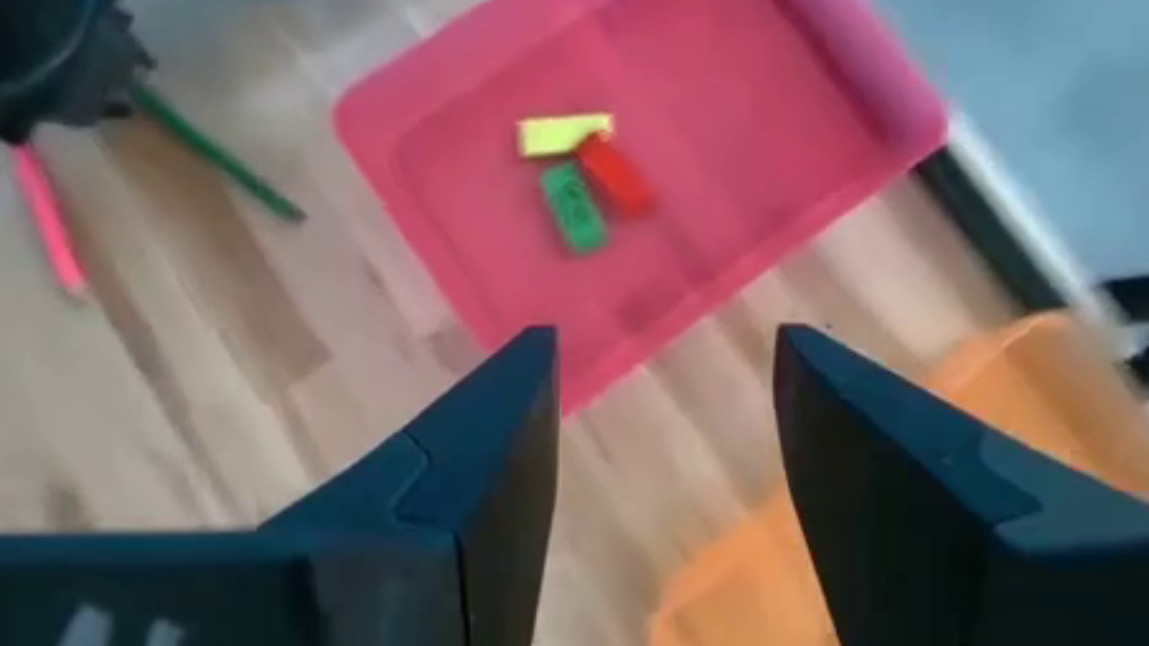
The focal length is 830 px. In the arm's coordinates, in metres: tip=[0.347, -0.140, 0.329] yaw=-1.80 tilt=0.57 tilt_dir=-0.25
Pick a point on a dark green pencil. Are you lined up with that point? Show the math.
Dark green pencil: pixel (207, 143)
Going straight down, the gripper lands at: (610, 390)
Error right in the image ≈ -0.222 m
Error up in the image ≈ 0.132 m
Image right, in the arm's axes = (cos(yaw), sin(yaw)) = (cos(-1.80), sin(-1.80)) = (-0.227, -0.974)
Image up, in the arm's axes = (-sin(yaw), cos(yaw)) = (0.974, -0.227)
Move = error right × image right + error up × image up = -0.222 × (-0.227, -0.974) + 0.132 × (0.974, -0.227) = (0.179, 0.186) m
Target = tip + move = (0.347, -0.140) + (0.179, 0.186) = (0.526, 0.046) m
Length of the move = √(0.179² + 0.186²) = 0.258 m
Lined up (within 0.02 m)? 0.258 ≥ 0.02, so no
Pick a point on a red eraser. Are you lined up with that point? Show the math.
Red eraser: pixel (613, 174)
Going straight down, the gripper lands at: (610, 390)
Error right in the image ≈ 0.002 m
Error up in the image ≈ 0.114 m
Image right, in the arm's axes = (cos(yaw), sin(yaw)) = (cos(-1.80), sin(-1.80)) = (-0.227, -0.974)
Image up, in the arm's axes = (-sin(yaw), cos(yaw)) = (0.974, -0.227)
Move = error right × image right + error up × image up = 0.002 × (-0.227, -0.974) + 0.114 × (0.974, -0.227) = (0.111, -0.028) m
Target = tip + move = (0.347, -0.140) + (0.111, -0.028) = (0.458, -0.168) m
Length of the move = √(0.111² + (-0.028)²) = 0.114 m
Lined up (within 0.02 m)? 0.114 ≥ 0.02, so no
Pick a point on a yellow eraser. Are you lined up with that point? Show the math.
Yellow eraser: pixel (550, 136)
Going straight down, the gripper lands at: (610, 390)
Error right in the image ≈ -0.033 m
Error up in the image ≈ 0.137 m
Image right, in the arm's axes = (cos(yaw), sin(yaw)) = (cos(-1.80), sin(-1.80)) = (-0.227, -0.974)
Image up, in the arm's axes = (-sin(yaw), cos(yaw)) = (0.974, -0.227)
Move = error right × image right + error up × image up = -0.033 × (-0.227, -0.974) + 0.137 × (0.974, -0.227) = (0.141, 0.001) m
Target = tip + move = (0.347, -0.140) + (0.141, 0.001) = (0.488, -0.139) m
Length of the move = √(0.141² + 0.001²) = 0.141 m
Lined up (within 0.02 m)? 0.141 ≥ 0.02, so no
